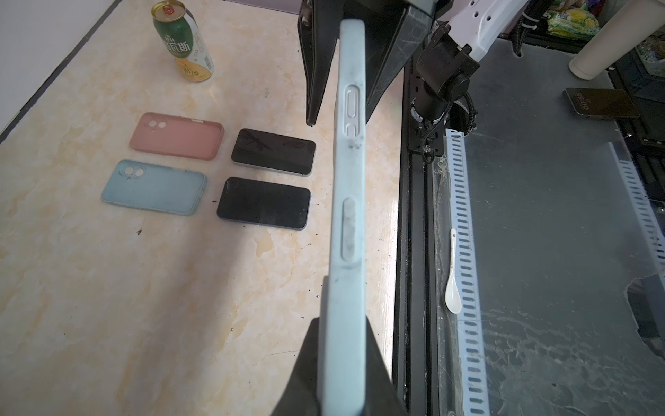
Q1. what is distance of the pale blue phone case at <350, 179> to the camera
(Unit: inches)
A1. I'd estimate 3.0 in.

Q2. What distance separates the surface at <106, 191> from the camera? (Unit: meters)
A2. The depth is 0.381 m.

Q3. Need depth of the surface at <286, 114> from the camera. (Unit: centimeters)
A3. Somewhere near 47.5 cm.

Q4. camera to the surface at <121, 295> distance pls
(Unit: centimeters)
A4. Its depth is about 32.9 cm.

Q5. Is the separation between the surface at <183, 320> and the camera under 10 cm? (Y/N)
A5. N

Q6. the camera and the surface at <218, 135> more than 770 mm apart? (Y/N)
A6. N

